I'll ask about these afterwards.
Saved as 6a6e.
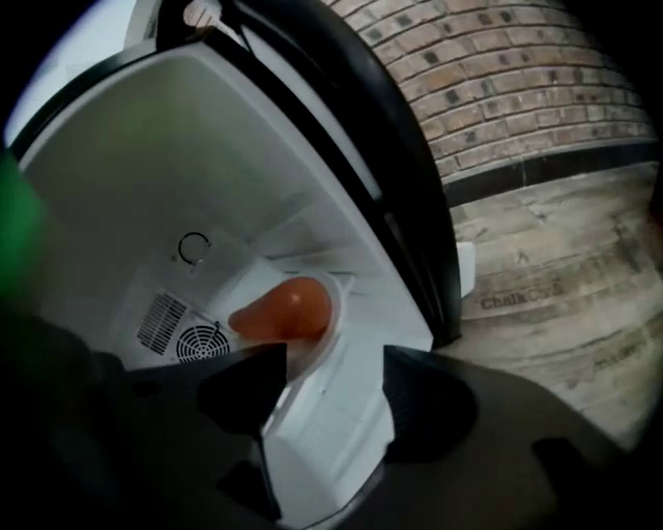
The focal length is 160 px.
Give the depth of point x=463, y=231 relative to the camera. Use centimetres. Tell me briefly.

36.6 cm or so.

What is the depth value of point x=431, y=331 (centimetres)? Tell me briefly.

About 22.1 cm.

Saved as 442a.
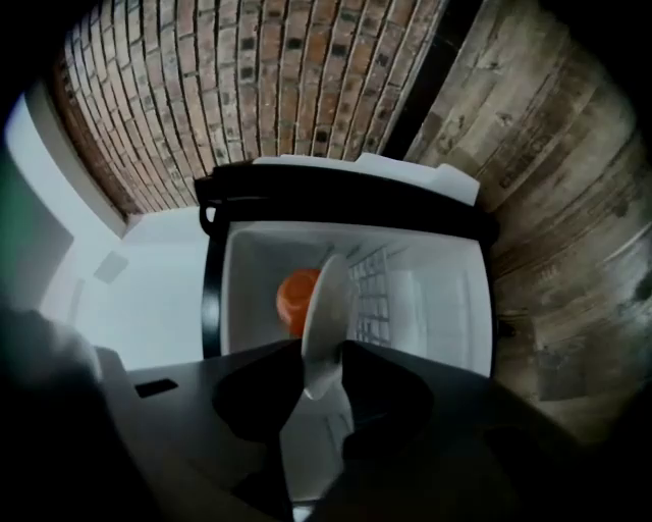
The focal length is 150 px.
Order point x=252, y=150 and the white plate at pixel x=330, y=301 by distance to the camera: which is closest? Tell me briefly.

Going with the white plate at pixel x=330, y=301.

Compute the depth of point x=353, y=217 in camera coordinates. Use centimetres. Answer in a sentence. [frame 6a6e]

I'd estimate 9.7 cm.

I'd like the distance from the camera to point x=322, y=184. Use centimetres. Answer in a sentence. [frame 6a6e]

The depth is 8.0 cm.

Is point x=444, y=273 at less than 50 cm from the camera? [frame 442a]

yes

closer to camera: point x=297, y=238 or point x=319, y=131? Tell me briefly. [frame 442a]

Going with point x=297, y=238.

